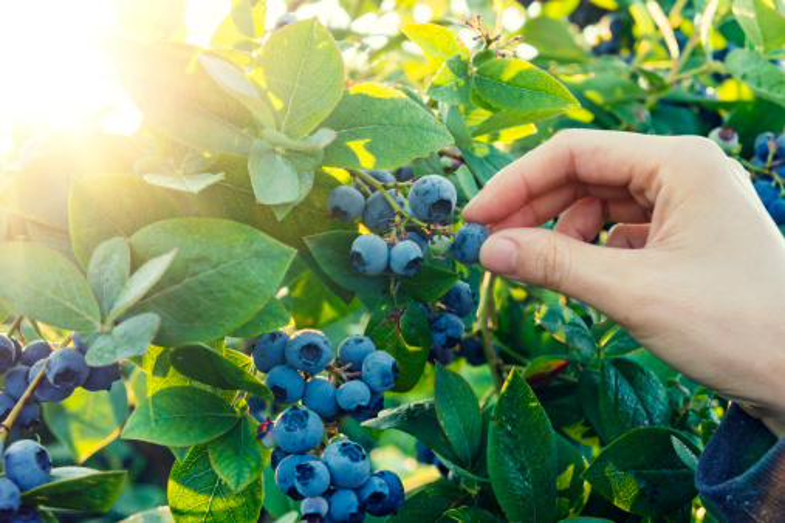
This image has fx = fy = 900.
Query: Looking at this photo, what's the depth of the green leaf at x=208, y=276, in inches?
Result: The depth is 10.6 inches.
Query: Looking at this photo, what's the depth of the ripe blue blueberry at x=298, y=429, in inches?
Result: The depth is 11.5 inches.
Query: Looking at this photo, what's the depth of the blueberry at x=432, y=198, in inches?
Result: The depth is 12.4 inches.
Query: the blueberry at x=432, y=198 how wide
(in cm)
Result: Approximately 1.7 centimetres.
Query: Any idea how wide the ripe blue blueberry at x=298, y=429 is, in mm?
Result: Roughly 16 millimetres.
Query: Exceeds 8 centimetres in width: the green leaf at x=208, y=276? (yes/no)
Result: no
